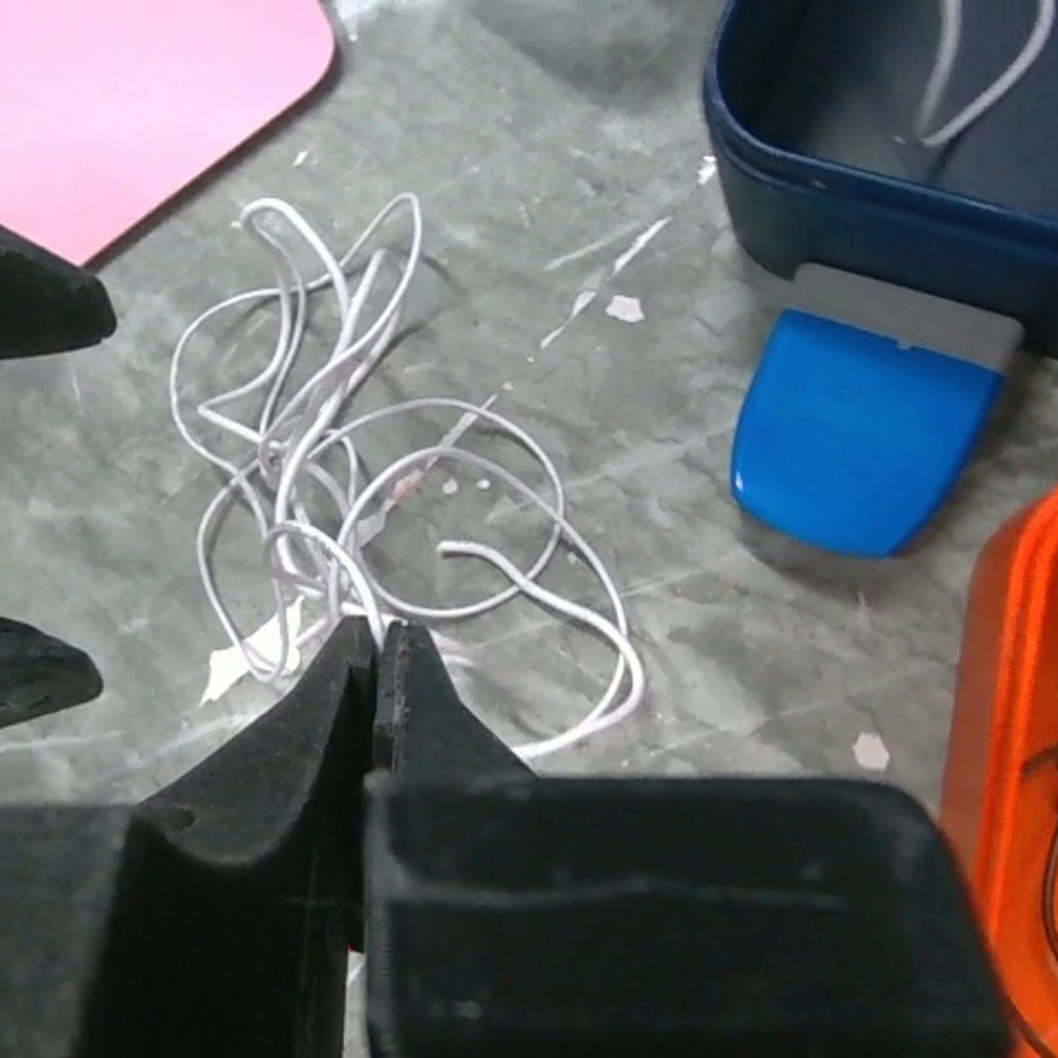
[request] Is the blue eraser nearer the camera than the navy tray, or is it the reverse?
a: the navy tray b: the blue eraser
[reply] a
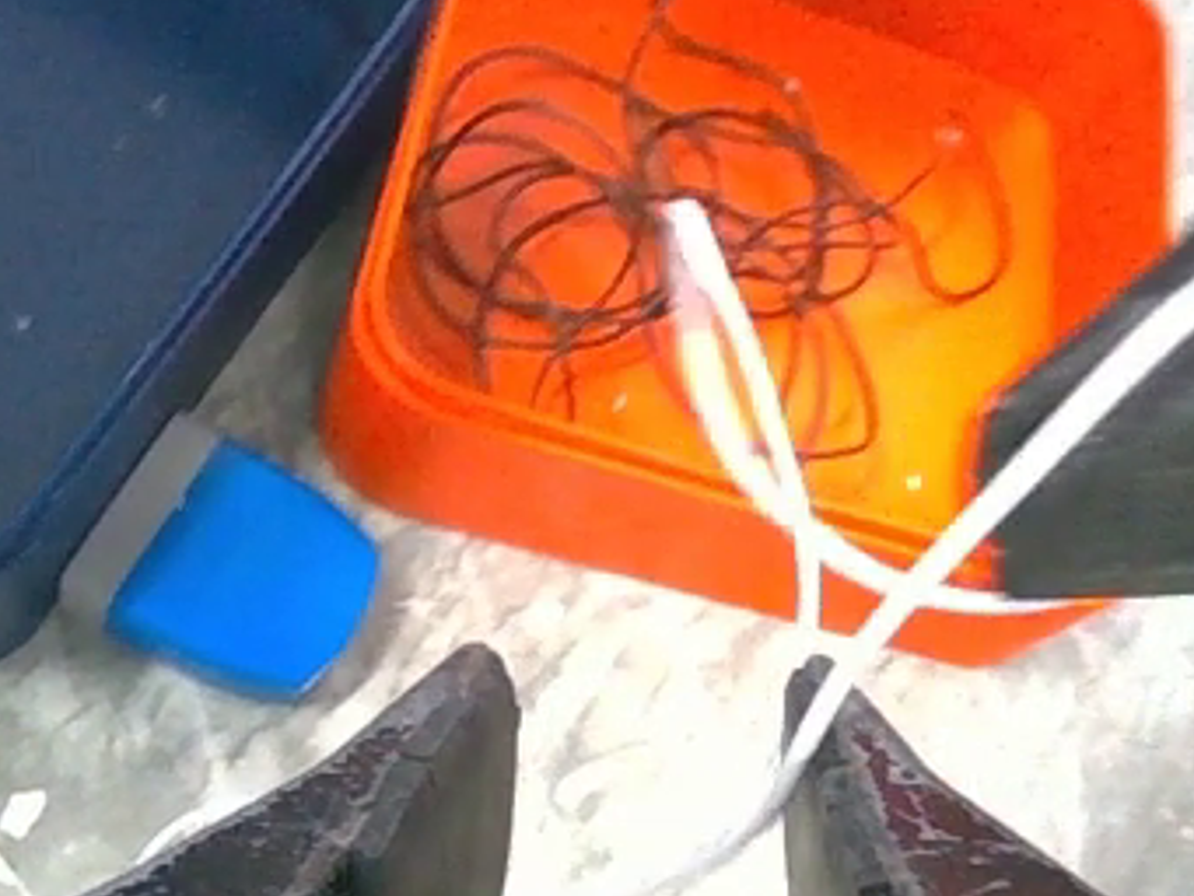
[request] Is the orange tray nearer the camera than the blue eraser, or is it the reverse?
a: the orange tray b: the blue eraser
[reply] b
